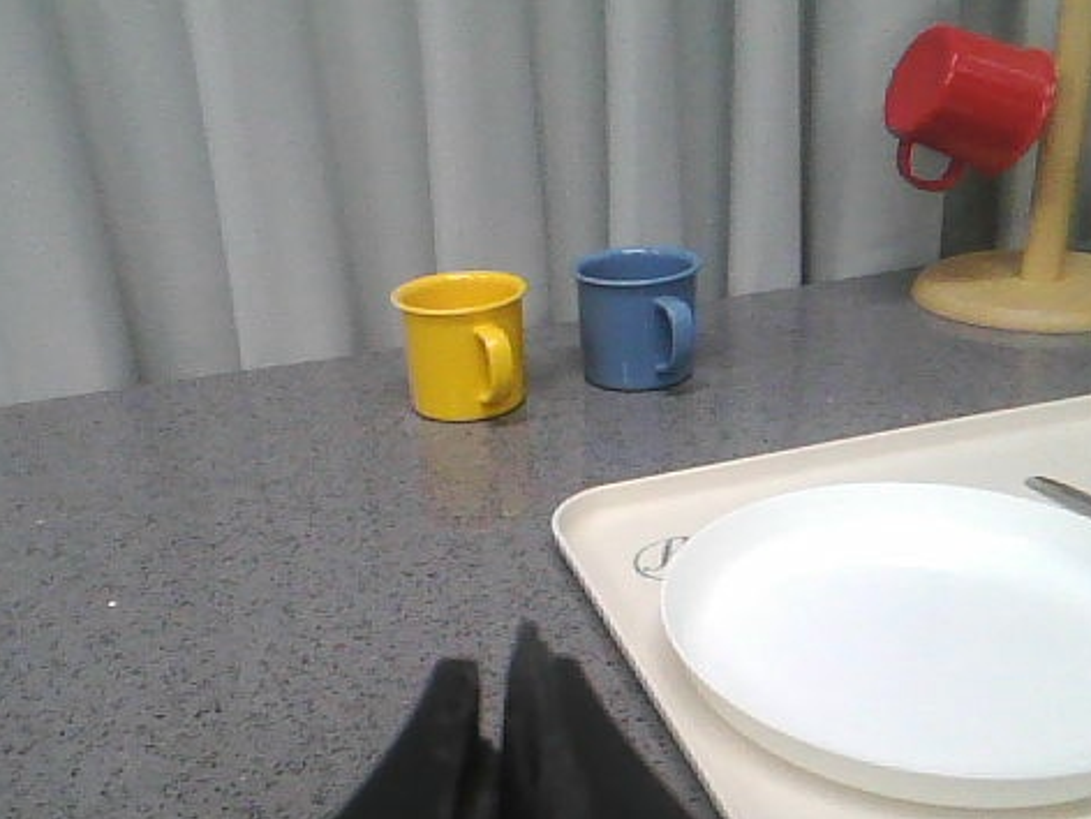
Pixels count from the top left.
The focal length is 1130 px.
Estimate the red cup's real width, not how big it looks in the image. Measure in centimeters. Just the number. 8.9
nearer the camera? the white plate or the red cup white plate
